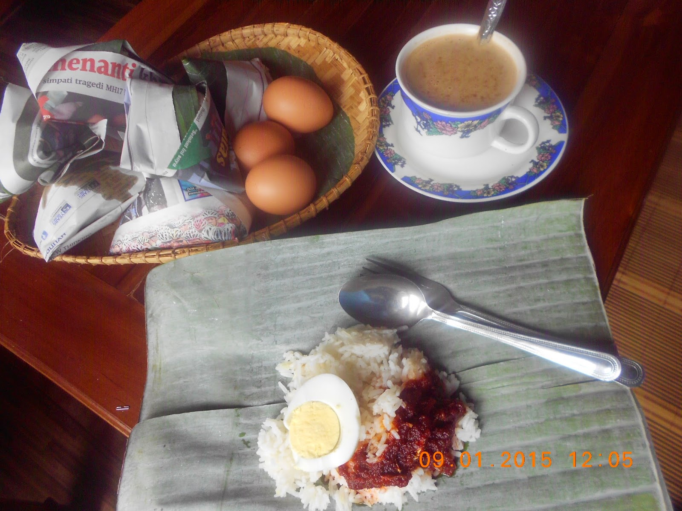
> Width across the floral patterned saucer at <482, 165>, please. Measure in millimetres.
139 mm
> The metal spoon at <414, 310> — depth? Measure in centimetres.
36.0 cm
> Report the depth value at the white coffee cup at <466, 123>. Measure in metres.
0.350 m
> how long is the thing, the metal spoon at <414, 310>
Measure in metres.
0.200 m
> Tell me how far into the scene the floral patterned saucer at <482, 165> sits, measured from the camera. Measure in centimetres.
38.7 cm
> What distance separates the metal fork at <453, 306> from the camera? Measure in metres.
0.357 m
